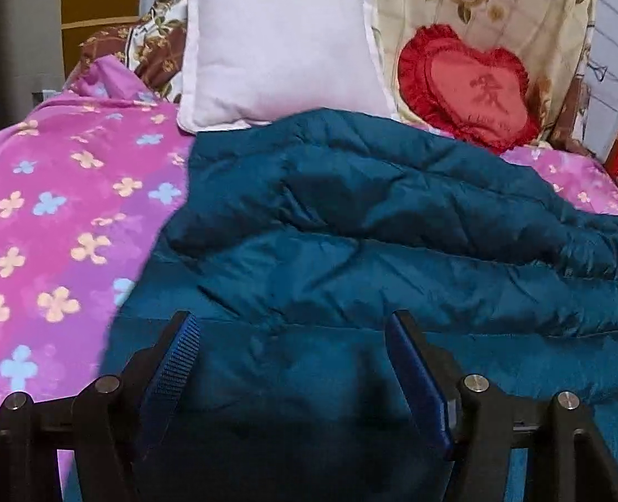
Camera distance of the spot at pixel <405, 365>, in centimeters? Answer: approx. 9.4 centimeters
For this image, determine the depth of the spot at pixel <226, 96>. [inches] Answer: approx. 19.3 inches
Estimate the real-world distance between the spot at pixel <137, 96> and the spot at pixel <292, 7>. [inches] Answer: approx. 13.7 inches
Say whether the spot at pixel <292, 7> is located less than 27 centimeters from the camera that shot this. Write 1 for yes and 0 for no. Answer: 0
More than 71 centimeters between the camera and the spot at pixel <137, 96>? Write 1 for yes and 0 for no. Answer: 0
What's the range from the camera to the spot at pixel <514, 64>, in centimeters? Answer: approx. 75.1 centimeters
